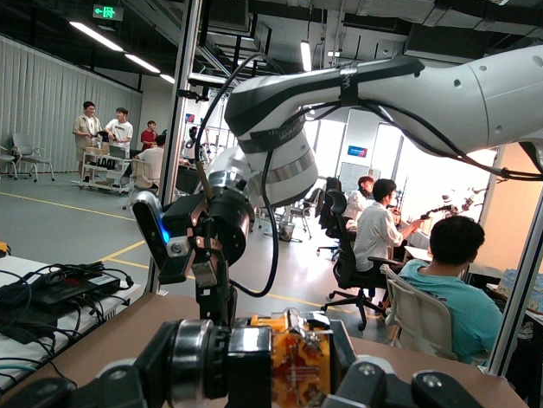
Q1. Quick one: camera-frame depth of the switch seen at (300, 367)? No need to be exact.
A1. Estimated at 13 cm.

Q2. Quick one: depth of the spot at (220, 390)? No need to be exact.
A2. Estimated at 13 cm.

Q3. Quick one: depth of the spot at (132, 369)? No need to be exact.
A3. Estimated at 12 cm.

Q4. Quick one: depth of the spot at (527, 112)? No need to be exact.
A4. Estimated at 33 cm.

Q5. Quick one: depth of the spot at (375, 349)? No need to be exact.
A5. Estimated at 108 cm.

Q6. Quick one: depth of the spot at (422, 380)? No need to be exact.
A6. Estimated at 10 cm.

